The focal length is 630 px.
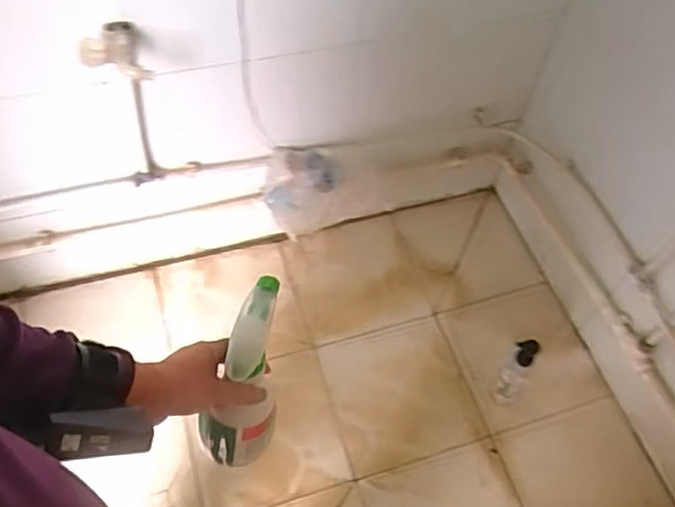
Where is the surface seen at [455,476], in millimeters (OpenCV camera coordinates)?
(241, 457, 1294)

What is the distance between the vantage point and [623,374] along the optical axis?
4.238 ft

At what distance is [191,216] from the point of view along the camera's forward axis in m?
1.41

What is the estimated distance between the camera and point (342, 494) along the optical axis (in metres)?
1.27

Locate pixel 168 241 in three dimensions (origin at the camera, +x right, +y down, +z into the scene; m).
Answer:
(-0.390, -0.027, 1.459)

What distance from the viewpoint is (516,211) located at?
5.196 ft

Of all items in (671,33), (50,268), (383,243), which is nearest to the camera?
(671,33)

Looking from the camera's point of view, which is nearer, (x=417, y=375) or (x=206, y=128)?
(x=206, y=128)

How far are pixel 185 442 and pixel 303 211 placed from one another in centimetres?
55.0

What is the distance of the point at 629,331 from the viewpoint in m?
1.27

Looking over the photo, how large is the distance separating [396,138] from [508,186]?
1.045ft

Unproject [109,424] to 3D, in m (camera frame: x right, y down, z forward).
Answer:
(-0.155, 0.116, 0.429)

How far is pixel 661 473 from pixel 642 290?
383 millimetres

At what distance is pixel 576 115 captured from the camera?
1.39 m

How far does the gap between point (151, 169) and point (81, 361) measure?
2.819 feet

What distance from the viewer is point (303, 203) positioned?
4.534ft

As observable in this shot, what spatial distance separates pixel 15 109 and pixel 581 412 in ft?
4.21

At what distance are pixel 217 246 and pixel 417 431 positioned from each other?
2.068 feet

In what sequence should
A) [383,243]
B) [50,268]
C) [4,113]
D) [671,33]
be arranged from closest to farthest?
[4,113] → [671,33] → [50,268] → [383,243]

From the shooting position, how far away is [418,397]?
1393 millimetres

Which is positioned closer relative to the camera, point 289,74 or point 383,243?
point 289,74

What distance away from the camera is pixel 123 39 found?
97.8 cm

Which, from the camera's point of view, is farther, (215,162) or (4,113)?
(215,162)
